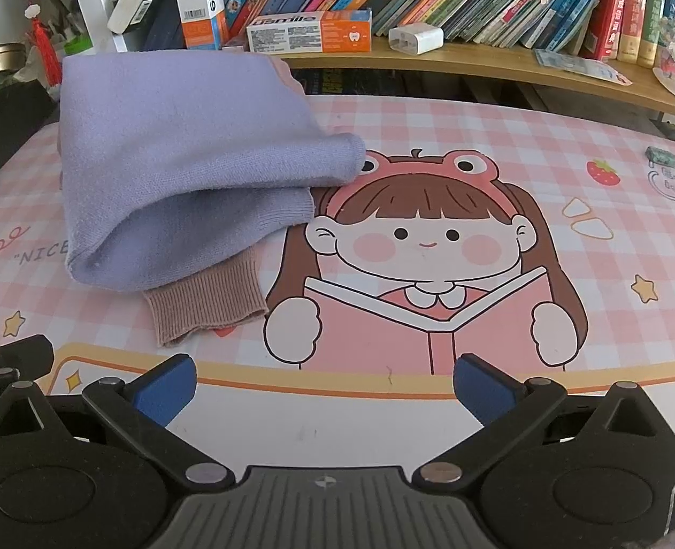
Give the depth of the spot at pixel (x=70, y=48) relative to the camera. It's roughly 44.3 cm from the lens.
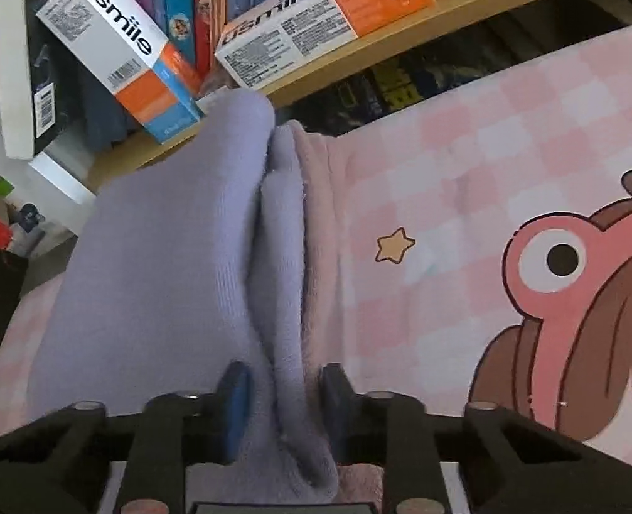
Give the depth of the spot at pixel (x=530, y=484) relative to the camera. It's roughly 5.9 cm from the lens.
